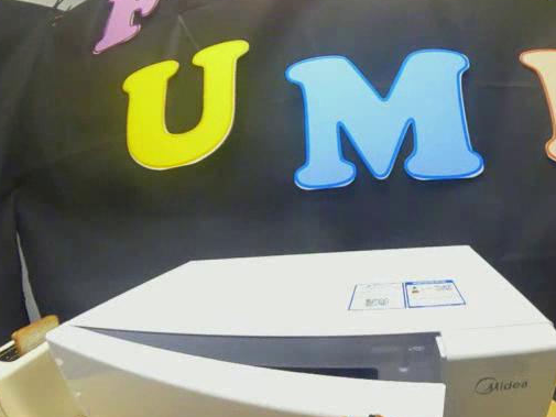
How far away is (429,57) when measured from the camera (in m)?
0.620

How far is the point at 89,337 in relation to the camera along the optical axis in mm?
245

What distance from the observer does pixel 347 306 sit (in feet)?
0.816

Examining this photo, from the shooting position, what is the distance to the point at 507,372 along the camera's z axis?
0.150 meters

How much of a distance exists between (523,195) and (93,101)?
3.427 feet

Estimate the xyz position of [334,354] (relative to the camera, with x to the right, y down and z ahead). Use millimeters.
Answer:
(32, 103, 204)

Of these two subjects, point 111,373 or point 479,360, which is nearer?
point 479,360

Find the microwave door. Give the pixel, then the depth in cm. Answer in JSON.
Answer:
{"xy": [224, 409], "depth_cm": 15.7}

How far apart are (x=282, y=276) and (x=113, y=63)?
2.861ft

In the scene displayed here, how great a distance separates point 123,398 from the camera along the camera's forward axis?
20.4cm

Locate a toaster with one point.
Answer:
(24, 393)

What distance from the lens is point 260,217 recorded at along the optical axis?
0.718 metres

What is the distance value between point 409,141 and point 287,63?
31.5 centimetres

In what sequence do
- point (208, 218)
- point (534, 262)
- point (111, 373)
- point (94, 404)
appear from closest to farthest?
1. point (111, 373)
2. point (94, 404)
3. point (534, 262)
4. point (208, 218)

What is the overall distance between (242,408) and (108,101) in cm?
92.0

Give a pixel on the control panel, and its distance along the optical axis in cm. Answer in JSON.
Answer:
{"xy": [499, 397], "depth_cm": 15.1}

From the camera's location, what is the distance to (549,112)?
544 mm

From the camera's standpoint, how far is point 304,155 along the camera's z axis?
694 millimetres

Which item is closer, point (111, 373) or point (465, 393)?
point (465, 393)

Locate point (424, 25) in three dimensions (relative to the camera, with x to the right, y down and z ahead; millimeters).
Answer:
(265, -461, 626)
